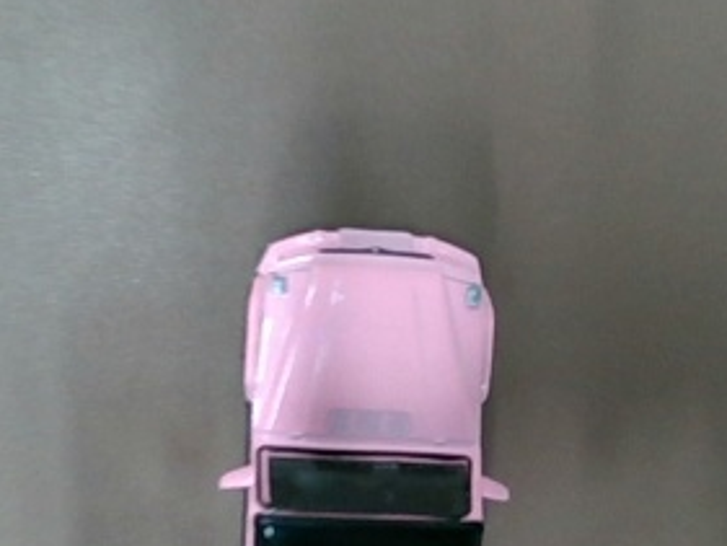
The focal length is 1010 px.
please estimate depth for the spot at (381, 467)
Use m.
Its depth is about 0.185 m.
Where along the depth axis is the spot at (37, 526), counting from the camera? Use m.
Depth: 0.227 m.
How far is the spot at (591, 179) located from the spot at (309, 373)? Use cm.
Straight line: 8.3 cm.
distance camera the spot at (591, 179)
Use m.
I'd say 0.229 m.
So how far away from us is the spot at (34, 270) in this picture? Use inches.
The depth is 8.7 in.
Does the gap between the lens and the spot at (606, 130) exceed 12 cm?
Yes.
